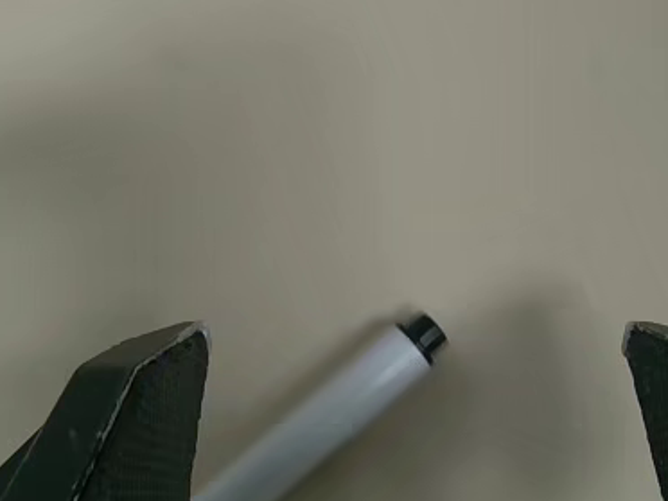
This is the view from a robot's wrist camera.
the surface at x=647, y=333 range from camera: 9 centimeters
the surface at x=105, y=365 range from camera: 8 centimeters
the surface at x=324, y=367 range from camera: 12 centimeters
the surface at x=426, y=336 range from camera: 12 centimeters
